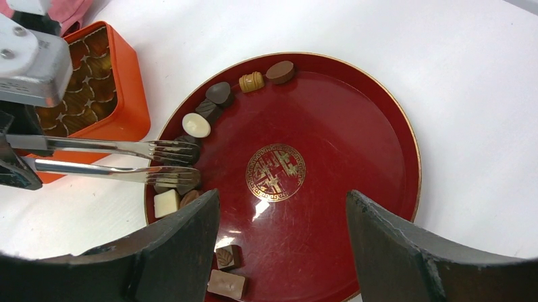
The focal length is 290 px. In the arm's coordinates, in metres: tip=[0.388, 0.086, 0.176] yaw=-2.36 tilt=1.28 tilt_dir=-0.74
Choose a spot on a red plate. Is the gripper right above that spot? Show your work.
Red plate: at (310, 139)
Spot straight below the gripper: (312, 238)
Gap right in the picture ≈ 0.002 m
Gap up in the picture ≈ 0.111 m
Picture right, in the arm's axes = (cos(yaw), sin(yaw)) = (cos(-2.36), sin(-2.36)) = (-0.710, -0.704)
Picture up, in the arm's axes = (-sin(yaw), cos(yaw)) = (0.704, -0.710)
Move = gap right · picture right + gap up · picture up = 0.002 · (-0.710, -0.704) + 0.111 · (0.704, -0.710) = (0.077, -0.080) m
Target = tip + move = (0.388, 0.086) + (0.077, -0.080) = (0.465, 0.006) m
Length of the move = √(0.077² + (-0.080)²) = 0.111 m
Lined up (within 0.02 m)? 0.111 ≥ 0.02, so no
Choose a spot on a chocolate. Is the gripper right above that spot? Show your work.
Chocolate: at (281, 71)
Spot straight below the gripper: (312, 238)
Gap right in the picture ≈ -0.030 m
Gap up in the picture ≈ 0.203 m
Picture right, in the arm's axes = (cos(yaw), sin(yaw)) = (cos(-2.36), sin(-2.36)) = (-0.710, -0.704)
Picture up, in the arm's axes = (-sin(yaw), cos(yaw)) = (0.704, -0.710)
Move = gap right · picture right + gap up · picture up = -0.030 · (-0.710, -0.704) + 0.203 · (0.704, -0.710) = (0.164, -0.123) m
Target = tip + move = (0.388, 0.086) + (0.164, -0.123) = (0.552, -0.037) m
Length of the move = √(0.164² + (-0.123)²) = 0.205 m
Lined up (within 0.02 m)? 0.205 ≥ 0.02, so no
